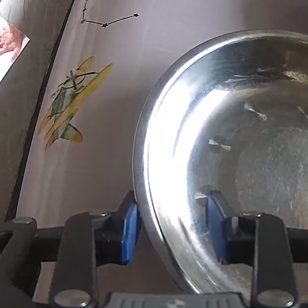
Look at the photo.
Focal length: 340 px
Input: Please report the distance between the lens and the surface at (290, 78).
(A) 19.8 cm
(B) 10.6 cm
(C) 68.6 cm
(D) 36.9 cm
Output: (A)
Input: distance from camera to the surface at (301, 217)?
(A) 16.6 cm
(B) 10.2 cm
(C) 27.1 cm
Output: (A)
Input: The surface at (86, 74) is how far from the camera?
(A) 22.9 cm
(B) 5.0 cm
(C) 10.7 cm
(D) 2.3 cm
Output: (A)
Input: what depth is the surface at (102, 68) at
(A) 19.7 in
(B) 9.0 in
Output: (B)
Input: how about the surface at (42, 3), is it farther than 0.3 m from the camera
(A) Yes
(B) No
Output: (A)
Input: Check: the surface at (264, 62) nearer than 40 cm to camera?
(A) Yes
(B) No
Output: (A)
